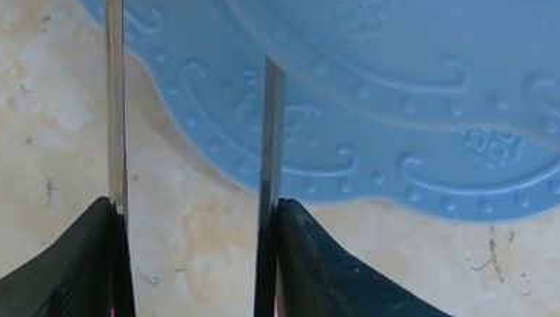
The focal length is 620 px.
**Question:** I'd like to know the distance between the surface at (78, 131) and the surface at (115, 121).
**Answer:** Around 1.5cm.

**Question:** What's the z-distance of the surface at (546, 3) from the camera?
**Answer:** Around 13.4cm.

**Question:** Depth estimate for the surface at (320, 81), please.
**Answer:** Around 12.0cm.

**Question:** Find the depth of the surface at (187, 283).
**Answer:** Around 24.0cm.

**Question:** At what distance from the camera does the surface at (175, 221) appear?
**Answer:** Around 23.7cm.

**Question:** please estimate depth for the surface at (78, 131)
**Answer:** Around 23.0cm.

